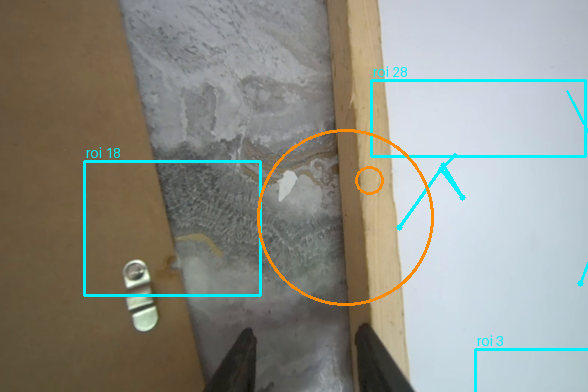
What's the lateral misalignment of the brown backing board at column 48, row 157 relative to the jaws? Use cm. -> 8.8 cm left.
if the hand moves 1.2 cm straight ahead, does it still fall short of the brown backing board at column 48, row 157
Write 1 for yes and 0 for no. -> 1
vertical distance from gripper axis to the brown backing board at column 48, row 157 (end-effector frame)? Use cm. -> 5.9 cm up.
